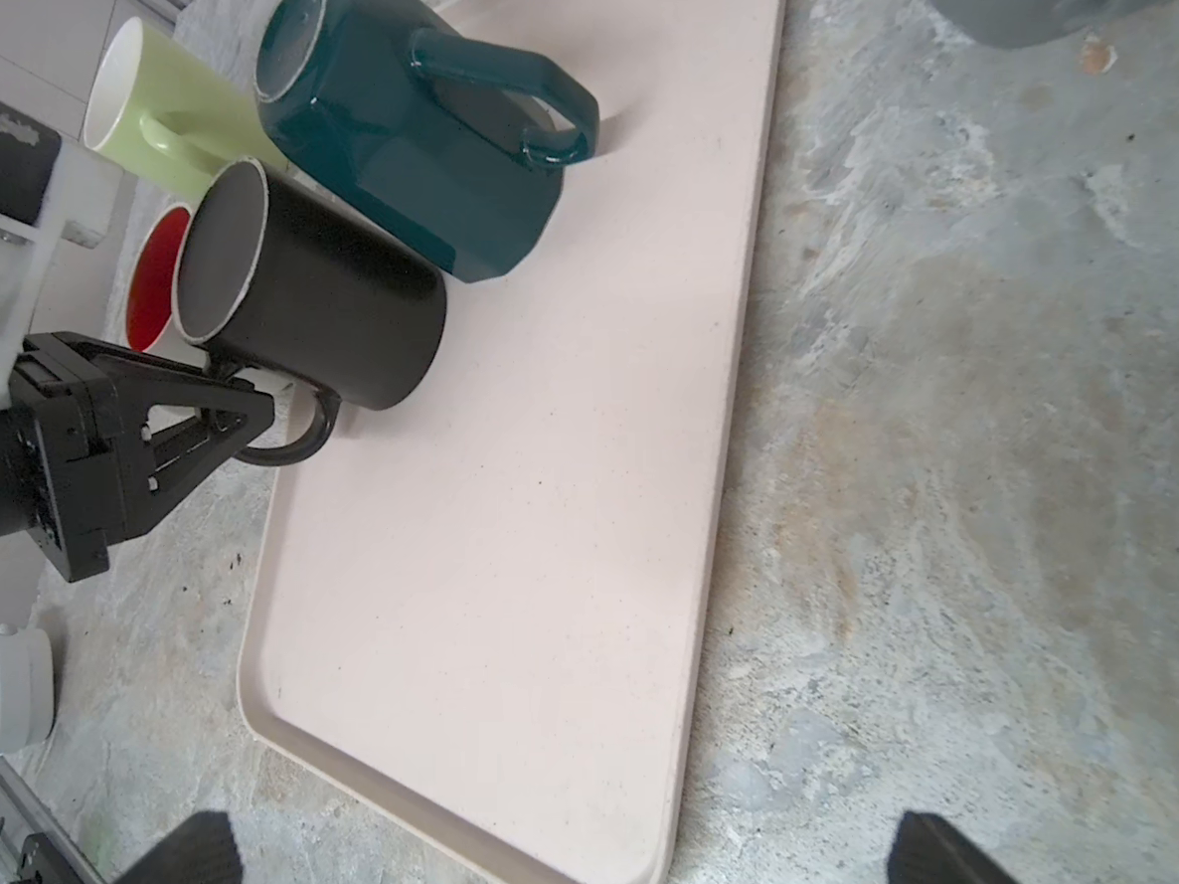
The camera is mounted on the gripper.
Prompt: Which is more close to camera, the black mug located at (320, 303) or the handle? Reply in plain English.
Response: Of the handle and the black mug located at (320, 303), the one nearer the lens is the black mug.

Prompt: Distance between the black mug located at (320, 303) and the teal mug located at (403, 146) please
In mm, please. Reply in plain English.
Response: The segment joining the black mug located at (320, 303) and the teal mug located at (403, 146) has a length of 76 millimeters.

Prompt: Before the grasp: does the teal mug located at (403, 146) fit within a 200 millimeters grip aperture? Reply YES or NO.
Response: YES

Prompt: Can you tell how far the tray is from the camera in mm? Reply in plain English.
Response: The camera's distance to the tray comes out to 282 millimeters.

